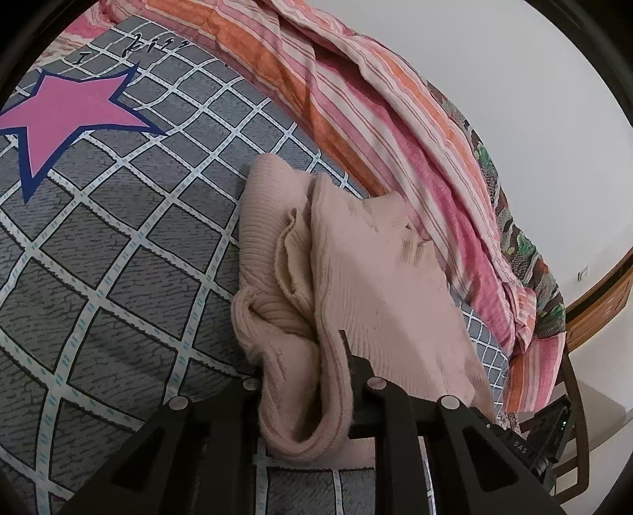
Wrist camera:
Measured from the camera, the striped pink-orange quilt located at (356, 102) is 239 millimeters away.
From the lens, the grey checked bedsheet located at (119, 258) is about 82 millimeters away.
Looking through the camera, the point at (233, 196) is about 168 millimeters away.
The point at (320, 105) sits 238 millimeters from the camera.
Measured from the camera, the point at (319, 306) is 106 millimeters away.
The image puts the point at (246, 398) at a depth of 72 millimeters.
